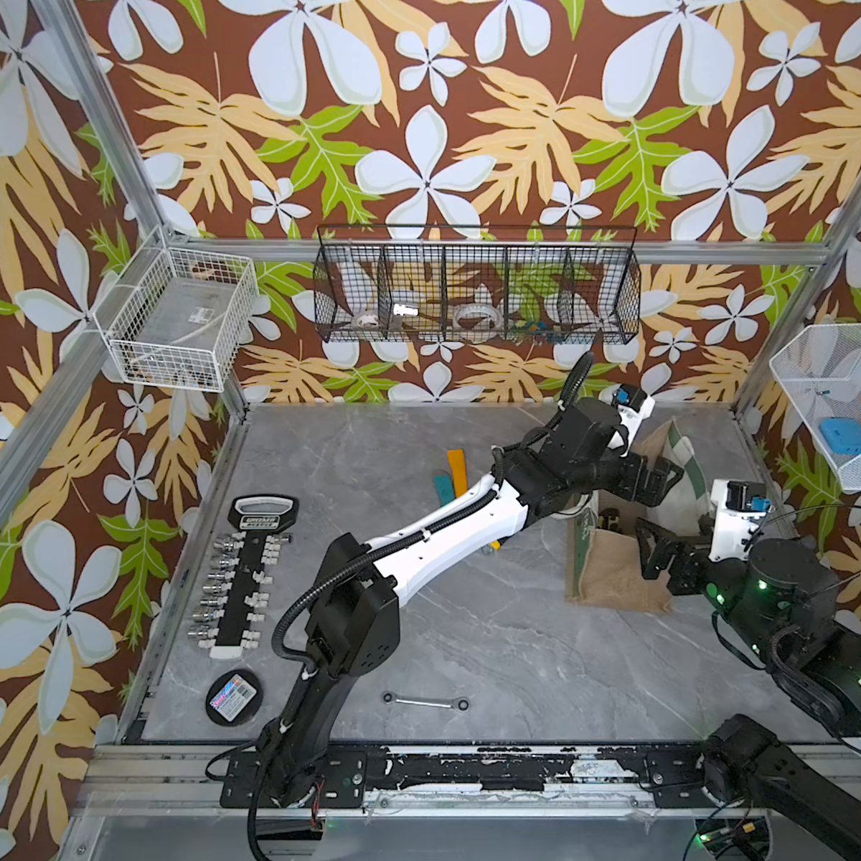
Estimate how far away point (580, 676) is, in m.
0.85
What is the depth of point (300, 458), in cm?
112.9
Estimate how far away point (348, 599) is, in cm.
54.5
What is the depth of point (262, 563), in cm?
96.2
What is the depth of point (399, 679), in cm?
84.7
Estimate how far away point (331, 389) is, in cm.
123.7
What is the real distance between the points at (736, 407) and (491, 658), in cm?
84.6
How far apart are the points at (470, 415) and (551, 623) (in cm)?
50.0
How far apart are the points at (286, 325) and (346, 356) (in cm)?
14.1
